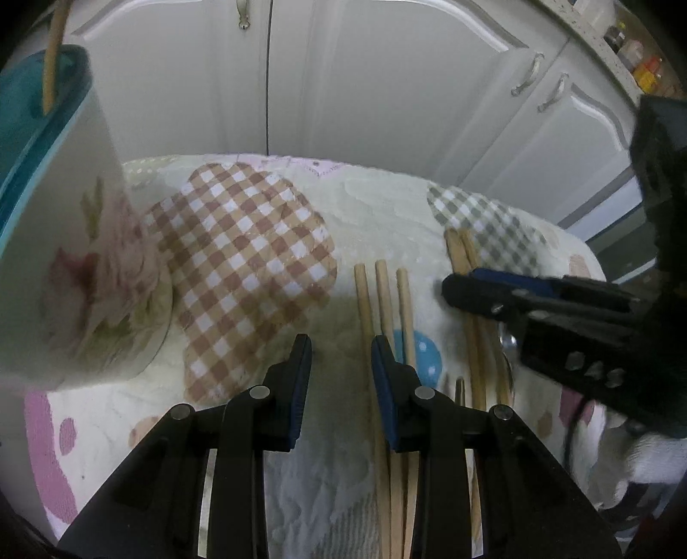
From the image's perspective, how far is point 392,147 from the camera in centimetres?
47.7

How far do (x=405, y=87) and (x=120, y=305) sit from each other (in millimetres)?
463

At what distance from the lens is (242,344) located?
0.403ft

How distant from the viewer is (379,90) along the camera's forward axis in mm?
353

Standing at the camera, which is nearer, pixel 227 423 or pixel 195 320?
pixel 227 423

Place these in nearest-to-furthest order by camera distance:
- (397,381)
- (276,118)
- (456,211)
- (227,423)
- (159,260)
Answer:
(227,423) → (397,381) → (159,260) → (456,211) → (276,118)

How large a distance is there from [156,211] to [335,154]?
44.1 cm

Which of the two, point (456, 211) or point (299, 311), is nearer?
point (299, 311)

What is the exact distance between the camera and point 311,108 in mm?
393

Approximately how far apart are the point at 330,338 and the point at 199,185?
0.417ft

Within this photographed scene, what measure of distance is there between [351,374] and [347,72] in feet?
1.38

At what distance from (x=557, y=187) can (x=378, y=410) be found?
747mm

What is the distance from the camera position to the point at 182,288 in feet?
0.41

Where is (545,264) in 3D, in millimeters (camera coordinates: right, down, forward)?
(182, -14, 182)

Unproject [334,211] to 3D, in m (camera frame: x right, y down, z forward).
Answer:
(-0.003, -0.042, 0.158)

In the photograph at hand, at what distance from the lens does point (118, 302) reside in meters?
0.07

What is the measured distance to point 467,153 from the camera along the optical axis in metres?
0.47

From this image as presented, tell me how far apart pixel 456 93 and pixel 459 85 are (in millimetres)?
19

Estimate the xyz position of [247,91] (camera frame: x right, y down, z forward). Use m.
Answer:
(-0.158, -0.323, 0.346)

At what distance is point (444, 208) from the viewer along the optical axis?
176mm

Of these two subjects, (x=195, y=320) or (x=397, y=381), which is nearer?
(x=397, y=381)

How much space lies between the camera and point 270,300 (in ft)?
0.44

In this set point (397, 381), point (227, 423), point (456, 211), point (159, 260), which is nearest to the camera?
point (227, 423)
